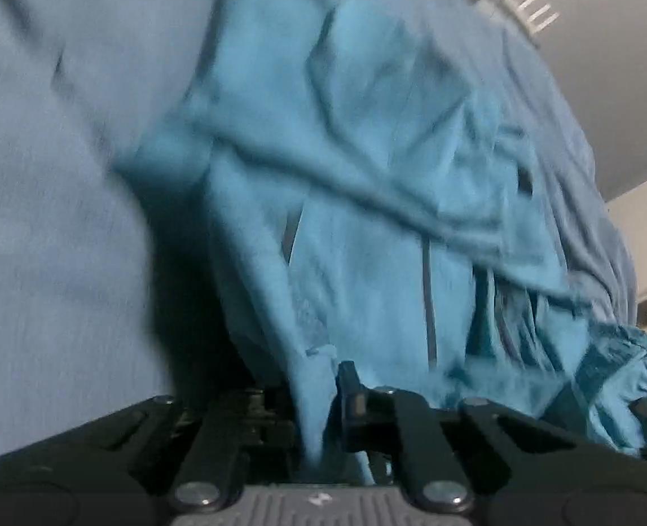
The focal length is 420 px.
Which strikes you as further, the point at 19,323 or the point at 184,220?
the point at 184,220

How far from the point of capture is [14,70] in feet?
0.71

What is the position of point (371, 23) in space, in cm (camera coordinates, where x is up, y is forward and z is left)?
(29.4, 45.3, -6.1)

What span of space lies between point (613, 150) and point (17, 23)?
2.96 metres

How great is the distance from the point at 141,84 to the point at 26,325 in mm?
214

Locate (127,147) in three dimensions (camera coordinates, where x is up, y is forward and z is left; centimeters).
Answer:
(8.5, 27.4, 14.2)

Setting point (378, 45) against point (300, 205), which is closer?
point (300, 205)

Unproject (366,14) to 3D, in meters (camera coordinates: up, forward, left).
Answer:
(0.309, 0.454, -0.056)

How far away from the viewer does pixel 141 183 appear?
26.1 centimetres

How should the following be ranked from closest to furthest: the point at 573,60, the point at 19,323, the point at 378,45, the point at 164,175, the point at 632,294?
the point at 19,323, the point at 164,175, the point at 378,45, the point at 632,294, the point at 573,60

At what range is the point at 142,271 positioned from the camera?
0.826ft

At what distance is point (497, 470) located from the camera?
6.6 cm

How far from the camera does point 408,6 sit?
28.62 inches

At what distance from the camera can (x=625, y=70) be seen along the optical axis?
1738 millimetres

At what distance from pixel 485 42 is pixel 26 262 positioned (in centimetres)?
113.7

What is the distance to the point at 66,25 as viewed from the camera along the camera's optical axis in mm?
261

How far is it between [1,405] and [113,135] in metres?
0.20

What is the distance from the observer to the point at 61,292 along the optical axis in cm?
21.3

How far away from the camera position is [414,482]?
61 mm

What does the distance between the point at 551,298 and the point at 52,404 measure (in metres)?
0.57

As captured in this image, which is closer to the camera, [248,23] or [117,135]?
[117,135]

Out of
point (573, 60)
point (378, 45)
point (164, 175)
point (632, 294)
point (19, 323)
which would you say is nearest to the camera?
point (19, 323)

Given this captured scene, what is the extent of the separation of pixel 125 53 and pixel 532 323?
54.2 cm
